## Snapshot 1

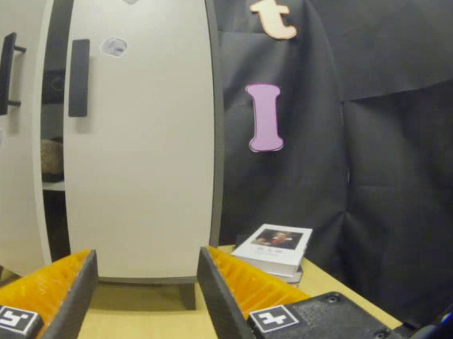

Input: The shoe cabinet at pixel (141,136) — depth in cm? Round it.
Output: 38 centimeters
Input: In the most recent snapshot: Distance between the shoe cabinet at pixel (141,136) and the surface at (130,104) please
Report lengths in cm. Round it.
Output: 6 centimeters
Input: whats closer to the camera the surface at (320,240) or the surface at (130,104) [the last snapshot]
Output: The surface at (130,104)
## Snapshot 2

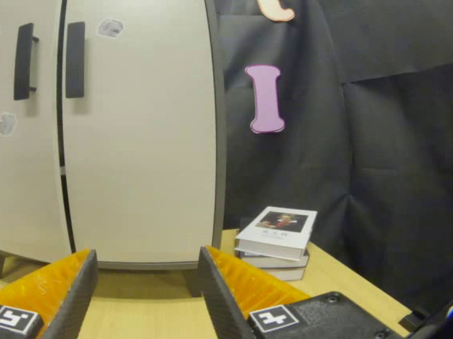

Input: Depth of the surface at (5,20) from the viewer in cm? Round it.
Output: 24 centimeters
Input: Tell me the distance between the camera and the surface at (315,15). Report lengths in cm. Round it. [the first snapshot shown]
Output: 100 centimeters
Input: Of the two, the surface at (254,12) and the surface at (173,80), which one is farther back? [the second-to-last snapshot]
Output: The surface at (254,12)
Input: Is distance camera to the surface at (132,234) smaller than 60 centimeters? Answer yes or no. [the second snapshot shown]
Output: Yes
